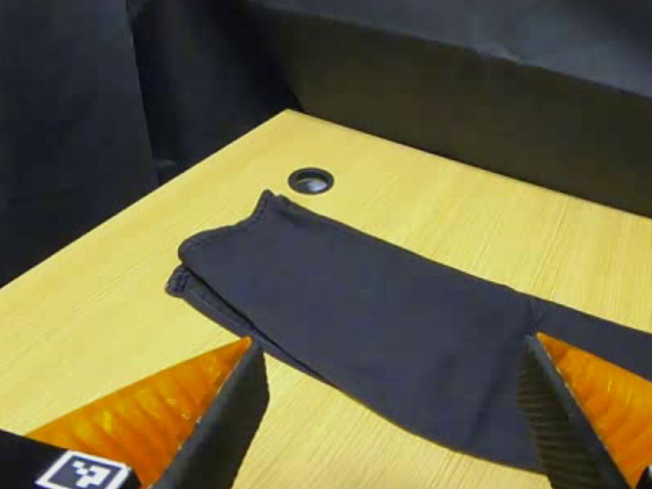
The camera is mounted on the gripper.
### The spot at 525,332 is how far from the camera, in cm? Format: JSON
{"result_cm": 44.9}

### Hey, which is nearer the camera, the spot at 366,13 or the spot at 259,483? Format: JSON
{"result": "spot at 259,483"}

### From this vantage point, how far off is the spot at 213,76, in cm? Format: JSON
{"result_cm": 78.3}

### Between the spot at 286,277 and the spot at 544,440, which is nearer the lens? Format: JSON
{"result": "spot at 544,440"}

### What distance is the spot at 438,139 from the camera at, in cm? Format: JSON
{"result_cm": 67.7}

